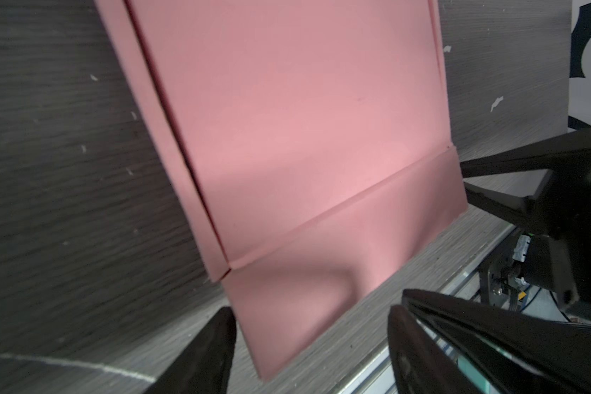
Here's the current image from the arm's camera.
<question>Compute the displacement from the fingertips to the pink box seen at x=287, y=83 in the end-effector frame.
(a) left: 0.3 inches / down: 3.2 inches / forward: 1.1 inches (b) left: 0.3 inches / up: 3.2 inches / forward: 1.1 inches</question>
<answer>b</answer>
